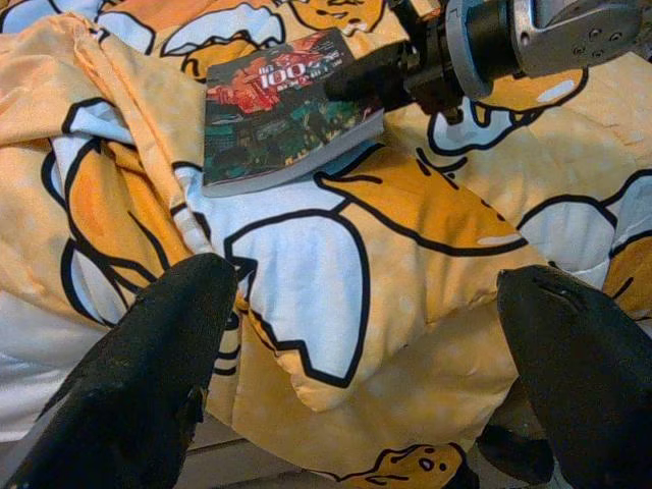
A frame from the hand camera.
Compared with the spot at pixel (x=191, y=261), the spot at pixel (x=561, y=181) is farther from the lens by 25.1 cm.
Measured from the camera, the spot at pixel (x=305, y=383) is 25.8 cm away.
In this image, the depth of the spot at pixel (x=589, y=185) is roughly 34.4 cm.
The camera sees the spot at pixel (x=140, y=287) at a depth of 27.2 cm.
